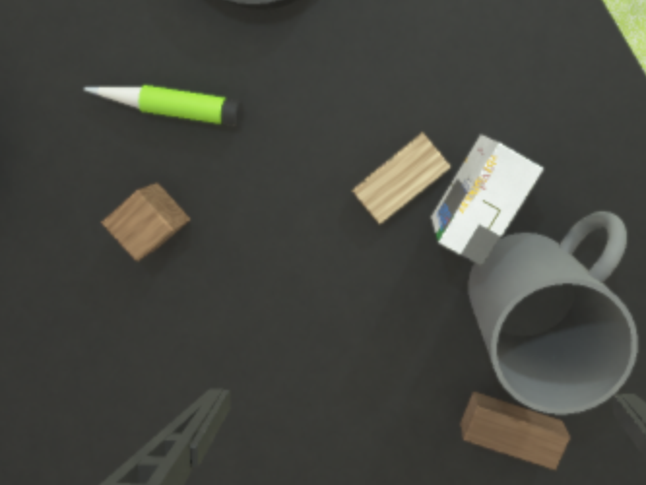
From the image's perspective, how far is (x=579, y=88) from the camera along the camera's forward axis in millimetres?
367

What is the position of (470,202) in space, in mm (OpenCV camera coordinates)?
(86, -24, 323)

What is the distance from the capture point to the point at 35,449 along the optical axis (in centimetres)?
49.0

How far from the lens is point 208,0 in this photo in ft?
1.262

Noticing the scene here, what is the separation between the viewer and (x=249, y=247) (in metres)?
0.425

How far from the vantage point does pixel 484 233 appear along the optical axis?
32.6cm

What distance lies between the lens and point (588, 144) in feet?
1.231

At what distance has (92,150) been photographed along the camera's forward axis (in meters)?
0.422

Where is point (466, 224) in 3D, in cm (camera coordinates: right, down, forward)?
(8.4, -1.1, 32.6)

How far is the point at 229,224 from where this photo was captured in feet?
1.387
